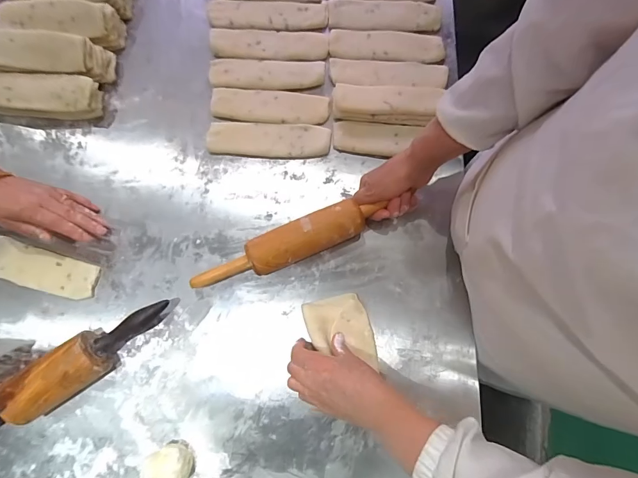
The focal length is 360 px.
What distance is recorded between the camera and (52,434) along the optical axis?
48.4 centimetres

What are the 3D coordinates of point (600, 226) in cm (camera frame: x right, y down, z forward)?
(14.9, -0.7, 19.2)

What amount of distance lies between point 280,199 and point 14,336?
0.432 metres

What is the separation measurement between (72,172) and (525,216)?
0.622 m

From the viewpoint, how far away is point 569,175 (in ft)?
0.742

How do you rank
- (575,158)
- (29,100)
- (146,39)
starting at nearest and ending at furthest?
1. (575,158)
2. (29,100)
3. (146,39)

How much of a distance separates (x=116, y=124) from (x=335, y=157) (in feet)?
1.194

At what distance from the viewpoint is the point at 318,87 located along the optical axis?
601 millimetres

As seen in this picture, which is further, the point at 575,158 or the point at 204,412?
the point at 204,412

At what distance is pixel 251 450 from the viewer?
1.582 ft

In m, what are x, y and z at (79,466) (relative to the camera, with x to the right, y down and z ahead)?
(-0.320, 0.304, 0.476)

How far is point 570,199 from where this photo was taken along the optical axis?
0.222m

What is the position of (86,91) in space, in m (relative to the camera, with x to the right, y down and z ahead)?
(-0.360, -0.228, 0.549)

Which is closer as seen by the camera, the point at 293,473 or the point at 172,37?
the point at 293,473

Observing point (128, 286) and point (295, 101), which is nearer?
point (128, 286)

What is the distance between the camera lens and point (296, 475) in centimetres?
47.5

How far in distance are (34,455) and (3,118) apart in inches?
20.24

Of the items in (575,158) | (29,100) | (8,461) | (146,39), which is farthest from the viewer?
(146,39)

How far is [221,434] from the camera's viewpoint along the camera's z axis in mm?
489

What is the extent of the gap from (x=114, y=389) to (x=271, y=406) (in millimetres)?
221

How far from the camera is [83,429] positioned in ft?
1.595

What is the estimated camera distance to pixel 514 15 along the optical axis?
110.6 centimetres

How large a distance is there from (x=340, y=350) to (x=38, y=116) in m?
0.601
